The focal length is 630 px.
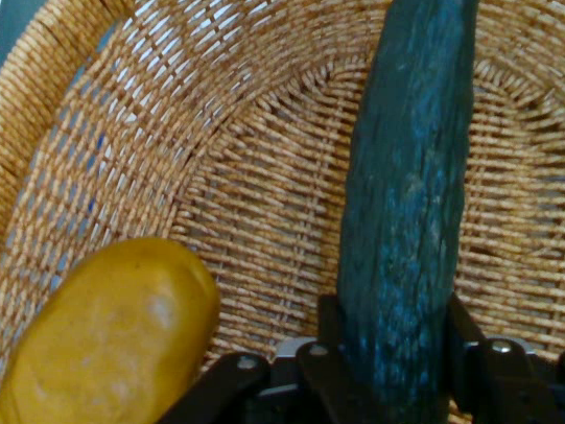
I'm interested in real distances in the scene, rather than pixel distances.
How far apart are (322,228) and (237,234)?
3.4 cm

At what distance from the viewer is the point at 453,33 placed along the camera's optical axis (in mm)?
156

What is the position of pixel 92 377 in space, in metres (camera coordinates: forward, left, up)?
(0.189, 0.057, -0.050)

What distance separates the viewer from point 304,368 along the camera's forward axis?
0.126m

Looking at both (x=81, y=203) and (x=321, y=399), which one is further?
(x=81, y=203)

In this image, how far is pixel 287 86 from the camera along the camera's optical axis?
264 mm

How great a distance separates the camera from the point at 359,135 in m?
0.166

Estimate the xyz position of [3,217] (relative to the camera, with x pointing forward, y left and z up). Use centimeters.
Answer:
(21.2, 9.3, -0.2)

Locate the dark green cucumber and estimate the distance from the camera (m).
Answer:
[408,199], 0.156 m

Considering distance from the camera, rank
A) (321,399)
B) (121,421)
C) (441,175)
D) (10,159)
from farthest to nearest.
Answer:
1. (10,159)
2. (121,421)
3. (441,175)
4. (321,399)

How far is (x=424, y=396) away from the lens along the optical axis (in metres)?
0.158

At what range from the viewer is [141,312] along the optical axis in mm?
195

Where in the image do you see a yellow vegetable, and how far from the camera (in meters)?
(103, 357), 0.190 meters

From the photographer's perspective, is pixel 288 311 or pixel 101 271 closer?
pixel 101 271

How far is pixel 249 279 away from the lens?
24.4cm

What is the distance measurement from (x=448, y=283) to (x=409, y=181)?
0.028 meters

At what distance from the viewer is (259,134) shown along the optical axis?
0.856 ft

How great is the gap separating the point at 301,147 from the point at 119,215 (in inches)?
3.05

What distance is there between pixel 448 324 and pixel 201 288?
0.083 metres
